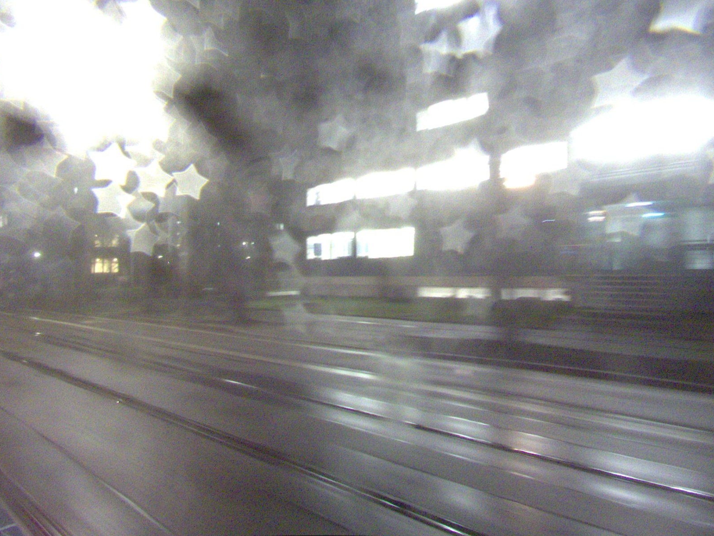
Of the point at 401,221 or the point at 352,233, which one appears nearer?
the point at 401,221

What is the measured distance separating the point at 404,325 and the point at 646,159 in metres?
10.9

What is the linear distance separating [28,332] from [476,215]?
18.3 m

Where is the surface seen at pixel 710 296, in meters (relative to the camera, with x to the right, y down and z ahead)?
(11.46, 0.91, 15.42)

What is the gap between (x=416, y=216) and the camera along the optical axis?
2115cm

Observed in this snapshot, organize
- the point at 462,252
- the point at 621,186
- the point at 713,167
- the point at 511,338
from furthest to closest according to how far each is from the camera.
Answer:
the point at 462,252 → the point at 621,186 → the point at 713,167 → the point at 511,338

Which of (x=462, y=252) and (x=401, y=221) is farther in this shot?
(x=401, y=221)

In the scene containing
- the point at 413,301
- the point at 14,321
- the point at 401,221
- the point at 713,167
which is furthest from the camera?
the point at 401,221

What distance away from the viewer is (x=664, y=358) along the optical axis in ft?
24.2

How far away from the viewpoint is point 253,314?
630 inches

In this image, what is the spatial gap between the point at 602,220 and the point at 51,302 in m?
25.5

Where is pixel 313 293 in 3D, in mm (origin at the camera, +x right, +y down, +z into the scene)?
(-2659, 1482, 26968)

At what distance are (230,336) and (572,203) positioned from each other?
45.6ft

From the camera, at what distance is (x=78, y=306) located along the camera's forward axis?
66.4 ft

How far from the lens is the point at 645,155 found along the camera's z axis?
53.7 feet

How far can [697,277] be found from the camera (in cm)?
1392

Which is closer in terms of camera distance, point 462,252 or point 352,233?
point 462,252

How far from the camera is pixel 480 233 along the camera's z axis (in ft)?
88.5

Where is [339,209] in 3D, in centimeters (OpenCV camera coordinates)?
(-110, -346, 2702)

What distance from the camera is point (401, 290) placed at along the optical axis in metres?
24.4

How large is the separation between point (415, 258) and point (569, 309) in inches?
399

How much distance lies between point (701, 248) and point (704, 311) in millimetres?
2407

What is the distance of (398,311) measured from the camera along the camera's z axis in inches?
644
